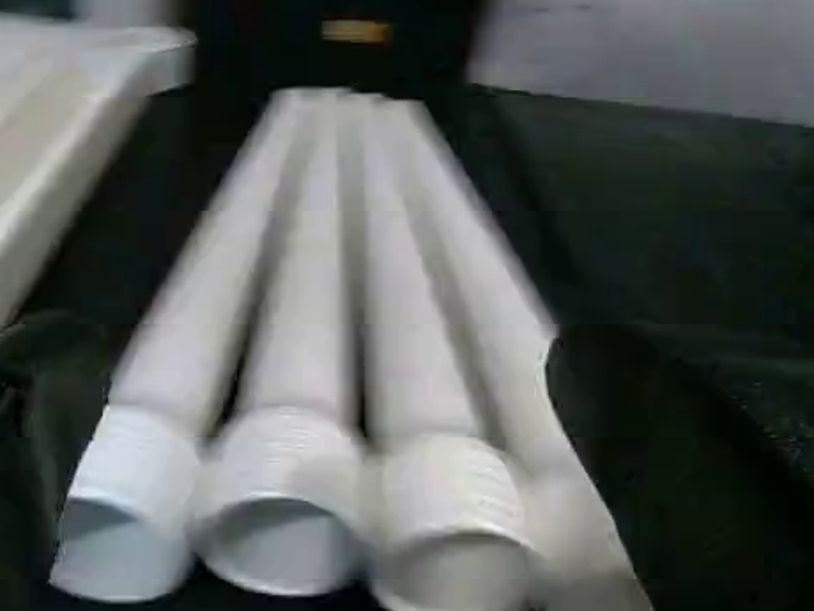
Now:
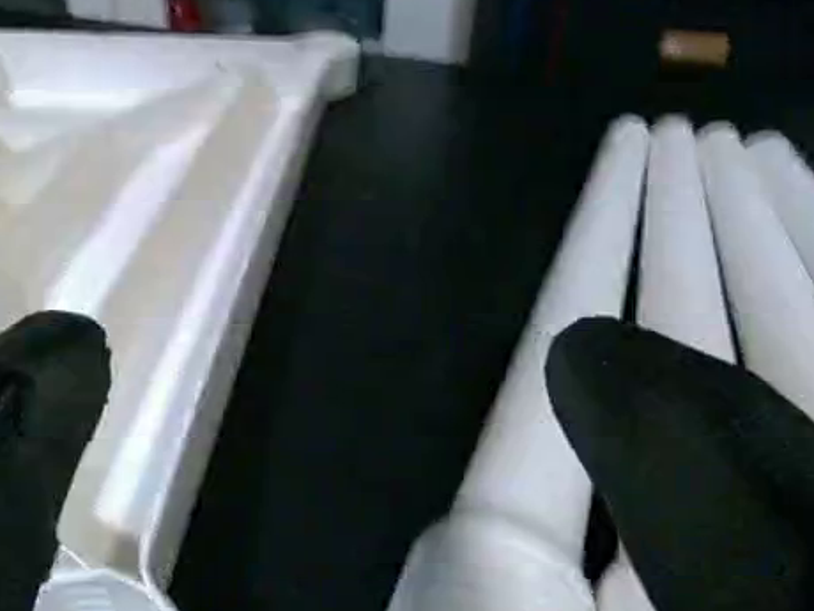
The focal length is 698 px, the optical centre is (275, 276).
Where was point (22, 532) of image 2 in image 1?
on the gripper
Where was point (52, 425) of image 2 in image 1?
on the gripper
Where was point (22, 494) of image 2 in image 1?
on the gripper
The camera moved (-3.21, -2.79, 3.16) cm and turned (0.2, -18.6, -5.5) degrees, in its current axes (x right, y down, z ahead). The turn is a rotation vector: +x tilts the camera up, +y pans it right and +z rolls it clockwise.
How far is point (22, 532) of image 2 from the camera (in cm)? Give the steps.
Same point in image 1: it moves with the camera, so can't triangulate
Depth ≈ 7.3 cm
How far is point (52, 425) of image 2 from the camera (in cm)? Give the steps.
Same point in image 1: it moves with the camera, so can't triangulate
Depth ≈ 8.1 cm
